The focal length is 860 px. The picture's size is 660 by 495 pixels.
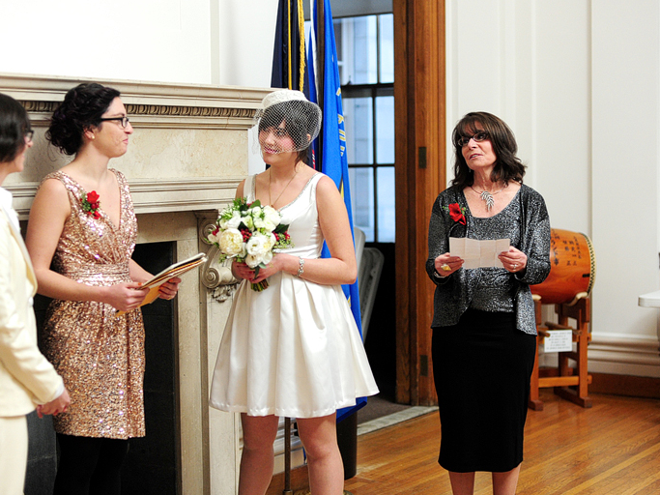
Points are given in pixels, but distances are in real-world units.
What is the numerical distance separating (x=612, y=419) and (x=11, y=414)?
13.1 ft

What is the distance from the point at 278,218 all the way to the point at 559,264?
118 inches

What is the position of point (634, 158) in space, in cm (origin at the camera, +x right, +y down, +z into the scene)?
(200, -59, 569)

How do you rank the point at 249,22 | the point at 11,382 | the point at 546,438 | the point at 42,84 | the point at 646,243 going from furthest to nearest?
the point at 646,243 → the point at 546,438 → the point at 249,22 → the point at 42,84 → the point at 11,382

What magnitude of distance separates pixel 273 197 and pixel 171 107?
49 centimetres

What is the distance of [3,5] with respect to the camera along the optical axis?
2.80 m

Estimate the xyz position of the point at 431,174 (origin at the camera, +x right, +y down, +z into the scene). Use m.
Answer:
(0.64, -0.46, 5.45)

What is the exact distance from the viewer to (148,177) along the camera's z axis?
2.99 meters

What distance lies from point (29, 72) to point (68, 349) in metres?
0.88

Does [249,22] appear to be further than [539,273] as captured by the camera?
Yes

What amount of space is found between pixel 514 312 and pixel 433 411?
253 centimetres

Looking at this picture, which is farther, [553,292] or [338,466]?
[553,292]

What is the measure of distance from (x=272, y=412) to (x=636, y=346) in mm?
3657

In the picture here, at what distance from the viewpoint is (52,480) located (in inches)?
134

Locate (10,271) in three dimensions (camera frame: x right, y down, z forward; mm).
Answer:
(-744, 55, 1993)

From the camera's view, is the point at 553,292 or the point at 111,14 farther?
the point at 553,292

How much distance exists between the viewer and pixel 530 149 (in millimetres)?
6084

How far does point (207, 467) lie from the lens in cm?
332

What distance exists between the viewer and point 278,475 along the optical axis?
3.79 metres

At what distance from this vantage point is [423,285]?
5476 mm

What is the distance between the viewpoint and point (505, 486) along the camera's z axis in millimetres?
3151

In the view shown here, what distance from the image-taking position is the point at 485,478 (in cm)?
410

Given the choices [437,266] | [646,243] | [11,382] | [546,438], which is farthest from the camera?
[646,243]
